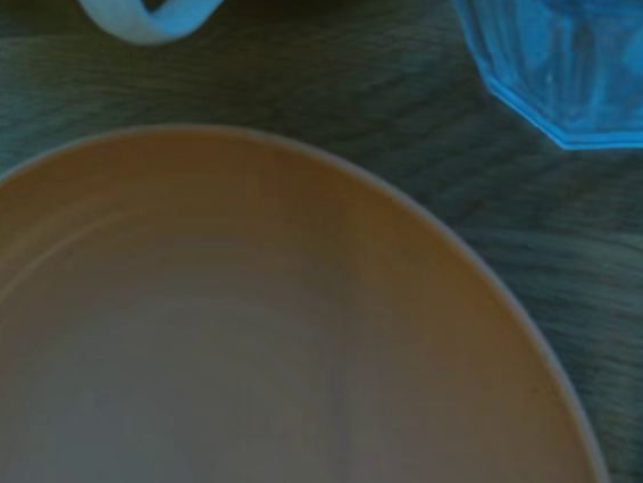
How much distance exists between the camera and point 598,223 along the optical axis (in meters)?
0.181

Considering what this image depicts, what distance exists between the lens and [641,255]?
17.7cm

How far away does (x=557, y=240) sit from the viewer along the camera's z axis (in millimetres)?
183

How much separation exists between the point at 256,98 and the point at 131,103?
4.4 cm

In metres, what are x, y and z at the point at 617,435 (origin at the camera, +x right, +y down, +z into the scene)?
(0.075, 0.049, 0.172)

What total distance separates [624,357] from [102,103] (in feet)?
0.586

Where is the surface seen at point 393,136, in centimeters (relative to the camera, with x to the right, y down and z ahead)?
(2.1, -3.1, 20.1)

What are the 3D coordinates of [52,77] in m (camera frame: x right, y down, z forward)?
(-0.093, -0.057, 0.240)

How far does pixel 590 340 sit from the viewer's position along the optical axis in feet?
0.581

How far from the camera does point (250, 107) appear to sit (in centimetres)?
21.7

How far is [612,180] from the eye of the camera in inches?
7.14

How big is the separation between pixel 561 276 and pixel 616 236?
17 mm

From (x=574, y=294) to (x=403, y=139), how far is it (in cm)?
6.5

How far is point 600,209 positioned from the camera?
181mm

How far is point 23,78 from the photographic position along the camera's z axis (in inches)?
9.57

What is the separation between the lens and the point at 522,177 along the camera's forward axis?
18.9cm
